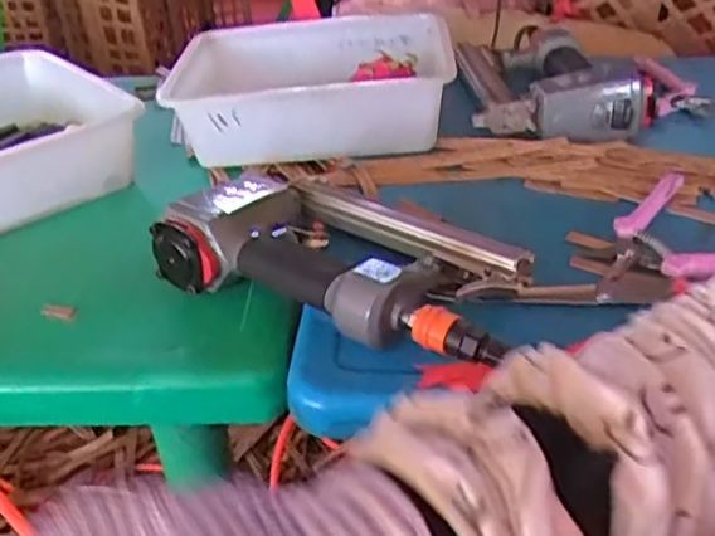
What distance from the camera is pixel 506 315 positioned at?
1.667 feet

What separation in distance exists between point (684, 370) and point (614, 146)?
459 millimetres

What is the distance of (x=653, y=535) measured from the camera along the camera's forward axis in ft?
0.740

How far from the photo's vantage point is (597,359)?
0.256 metres

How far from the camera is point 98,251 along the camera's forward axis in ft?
2.019

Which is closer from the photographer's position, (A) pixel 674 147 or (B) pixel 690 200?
(B) pixel 690 200

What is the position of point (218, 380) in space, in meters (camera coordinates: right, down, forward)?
(-0.090, 0.073, 0.493)

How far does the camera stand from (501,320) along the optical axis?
50.8 centimetres

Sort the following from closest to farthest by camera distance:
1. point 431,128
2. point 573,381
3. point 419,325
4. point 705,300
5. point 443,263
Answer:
point 573,381, point 705,300, point 419,325, point 443,263, point 431,128

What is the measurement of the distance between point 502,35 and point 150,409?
0.780m

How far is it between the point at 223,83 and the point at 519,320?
1.575 feet

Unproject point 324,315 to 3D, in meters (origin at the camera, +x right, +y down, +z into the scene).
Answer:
(-0.022, 0.031, 0.503)

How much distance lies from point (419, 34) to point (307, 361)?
43.8cm

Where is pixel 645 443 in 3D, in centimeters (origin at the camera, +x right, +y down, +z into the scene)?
(8.4, 5.1, 22.2)

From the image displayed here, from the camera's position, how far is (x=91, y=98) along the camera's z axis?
76.0 centimetres

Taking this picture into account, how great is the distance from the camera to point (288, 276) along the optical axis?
516 mm

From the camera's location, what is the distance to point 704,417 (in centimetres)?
24.2

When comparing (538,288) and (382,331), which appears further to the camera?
(538,288)

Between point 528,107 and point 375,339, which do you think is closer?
point 375,339

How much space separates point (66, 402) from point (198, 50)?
447 millimetres

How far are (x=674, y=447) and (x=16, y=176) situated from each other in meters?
0.589

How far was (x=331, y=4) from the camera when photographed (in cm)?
125.9

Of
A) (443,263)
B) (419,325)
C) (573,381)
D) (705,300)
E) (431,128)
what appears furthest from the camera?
(431,128)
